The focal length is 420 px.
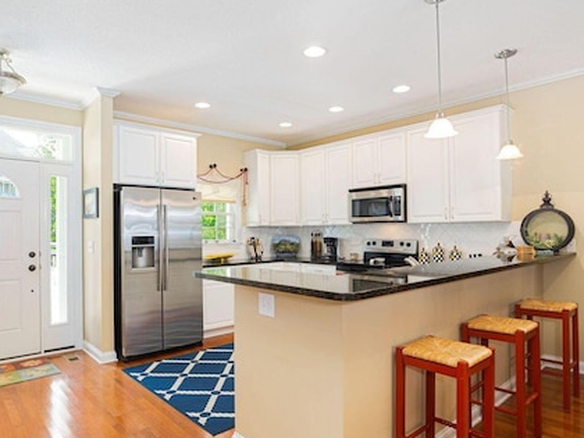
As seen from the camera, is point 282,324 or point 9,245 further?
point 9,245

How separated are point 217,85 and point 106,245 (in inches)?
74.2

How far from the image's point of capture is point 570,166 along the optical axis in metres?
3.80

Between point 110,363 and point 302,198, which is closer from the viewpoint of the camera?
point 110,363

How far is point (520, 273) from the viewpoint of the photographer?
11.5 feet

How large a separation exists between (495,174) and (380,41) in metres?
1.78

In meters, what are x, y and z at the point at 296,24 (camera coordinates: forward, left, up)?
(2.82, -0.03, 1.28)

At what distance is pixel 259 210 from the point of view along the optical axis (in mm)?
5685

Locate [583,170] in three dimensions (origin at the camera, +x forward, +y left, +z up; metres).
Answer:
(3.74, -2.50, 0.41)

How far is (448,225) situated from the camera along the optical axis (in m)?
4.65

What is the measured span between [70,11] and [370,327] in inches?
102

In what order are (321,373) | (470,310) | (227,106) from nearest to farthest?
(321,373), (470,310), (227,106)

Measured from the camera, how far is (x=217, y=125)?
5.44 meters

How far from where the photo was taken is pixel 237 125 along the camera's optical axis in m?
5.45

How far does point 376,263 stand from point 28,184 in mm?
3799

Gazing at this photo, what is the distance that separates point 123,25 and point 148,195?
1844 millimetres

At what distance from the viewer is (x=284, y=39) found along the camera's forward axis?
3.04 meters

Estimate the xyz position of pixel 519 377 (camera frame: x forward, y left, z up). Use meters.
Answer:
(2.31, -1.23, -0.86)

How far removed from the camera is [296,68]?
3595mm

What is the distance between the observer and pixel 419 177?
4.55m

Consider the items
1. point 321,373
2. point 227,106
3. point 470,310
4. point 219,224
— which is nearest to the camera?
point 321,373

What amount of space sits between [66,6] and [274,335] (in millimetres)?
2324

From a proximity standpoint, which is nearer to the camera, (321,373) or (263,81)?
(321,373)
